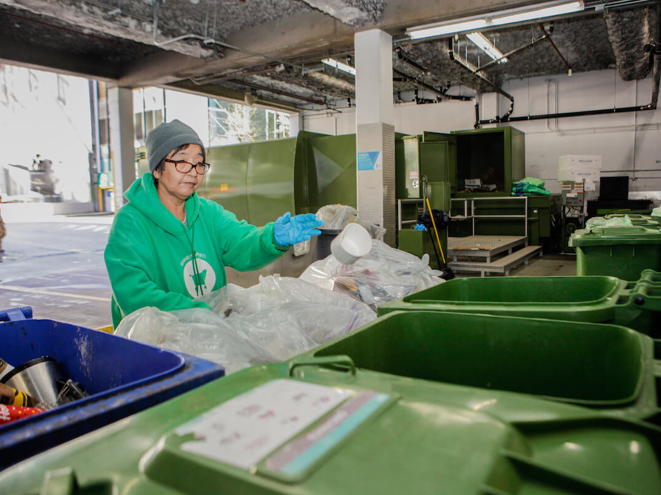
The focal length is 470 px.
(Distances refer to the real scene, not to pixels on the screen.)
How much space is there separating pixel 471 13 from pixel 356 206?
2.70 meters

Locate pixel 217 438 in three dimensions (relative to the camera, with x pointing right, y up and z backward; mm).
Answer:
(-131, -222, -543)

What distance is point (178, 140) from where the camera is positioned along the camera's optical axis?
1822mm

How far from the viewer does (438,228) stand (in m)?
5.58

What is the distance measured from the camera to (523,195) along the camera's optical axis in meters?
7.89

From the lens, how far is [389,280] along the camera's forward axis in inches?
86.2

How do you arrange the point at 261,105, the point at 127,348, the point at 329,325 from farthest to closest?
the point at 261,105
the point at 329,325
the point at 127,348

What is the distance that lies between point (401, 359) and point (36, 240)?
13094 mm

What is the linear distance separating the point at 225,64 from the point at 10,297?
4.73 meters

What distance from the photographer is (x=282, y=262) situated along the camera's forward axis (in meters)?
3.82

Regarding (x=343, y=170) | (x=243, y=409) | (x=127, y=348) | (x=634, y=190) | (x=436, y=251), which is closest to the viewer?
(x=243, y=409)

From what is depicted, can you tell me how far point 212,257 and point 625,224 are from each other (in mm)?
2834

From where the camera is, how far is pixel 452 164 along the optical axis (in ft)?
26.6

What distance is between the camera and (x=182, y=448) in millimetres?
527

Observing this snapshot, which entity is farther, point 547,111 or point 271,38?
point 547,111

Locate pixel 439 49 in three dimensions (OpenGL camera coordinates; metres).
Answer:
(1.92, 3.49, -8.16)

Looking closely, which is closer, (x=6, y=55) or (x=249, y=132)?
(x=6, y=55)

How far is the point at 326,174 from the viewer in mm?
6696

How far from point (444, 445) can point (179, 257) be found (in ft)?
4.92

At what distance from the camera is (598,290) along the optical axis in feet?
5.10

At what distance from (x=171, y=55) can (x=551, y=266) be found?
7.17 meters

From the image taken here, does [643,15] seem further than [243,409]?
Yes

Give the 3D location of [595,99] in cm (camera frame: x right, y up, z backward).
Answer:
(565, 316, -986)
